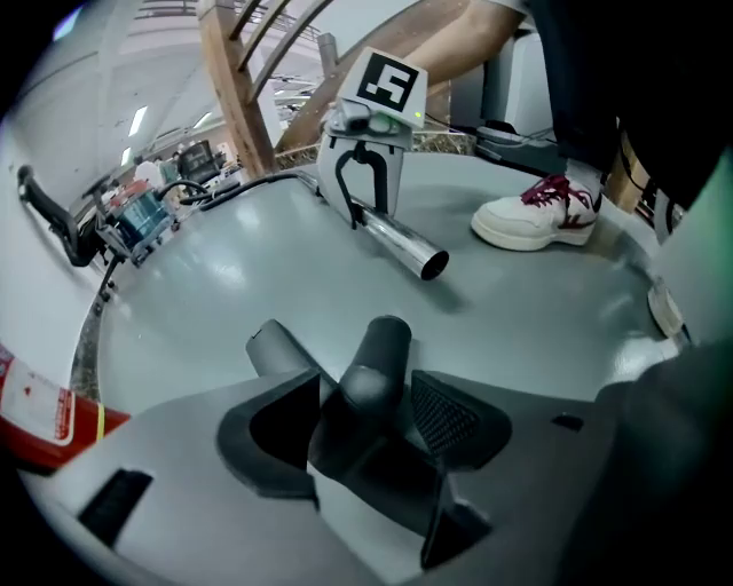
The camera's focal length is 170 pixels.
Operator: What's the depth to the point at (260,207)? Tell me briefly.
Robot: About 50.0 cm from the camera.
Operator: Out of the point at (428,224) and the point at (293,184), which is closer in? Tell me briefly.
Robot: the point at (428,224)
Operator: Tell me how much more distant the point at (337,279) is than the point at (255,363). Tell me briefly.
Robot: The point at (337,279) is farther by 8.7 cm.
Operator: the camera and the point at (491,348) more than 7 cm apart?
Robot: yes
Operator: Report the depth value at the point at (293,283). Tell me briefly.
Robot: 24.0 cm or so.
